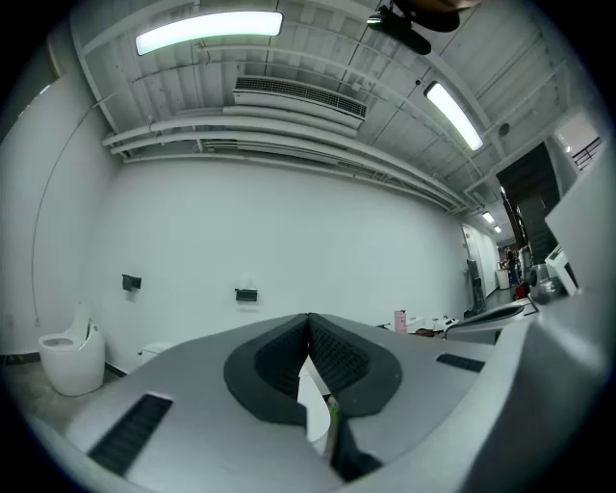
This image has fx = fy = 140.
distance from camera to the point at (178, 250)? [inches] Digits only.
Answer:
42.3
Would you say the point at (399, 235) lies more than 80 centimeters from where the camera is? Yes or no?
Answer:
yes
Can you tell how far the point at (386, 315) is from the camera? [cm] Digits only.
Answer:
138.9
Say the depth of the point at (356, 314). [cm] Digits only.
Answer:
131.6
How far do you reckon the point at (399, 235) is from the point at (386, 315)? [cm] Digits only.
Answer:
109.7
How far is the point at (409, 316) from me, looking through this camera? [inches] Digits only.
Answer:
57.6
